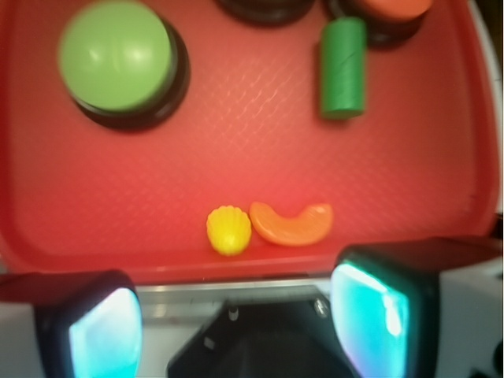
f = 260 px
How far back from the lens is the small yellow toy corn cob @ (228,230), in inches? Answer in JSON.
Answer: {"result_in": 6}
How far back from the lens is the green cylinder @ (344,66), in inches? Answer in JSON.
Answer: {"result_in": 6}
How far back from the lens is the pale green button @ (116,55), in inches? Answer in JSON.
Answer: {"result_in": 6}
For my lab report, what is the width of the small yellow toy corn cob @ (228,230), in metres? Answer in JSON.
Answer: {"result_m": 0.03}
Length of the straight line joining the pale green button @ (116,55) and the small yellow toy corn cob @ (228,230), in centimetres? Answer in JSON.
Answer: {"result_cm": 12}
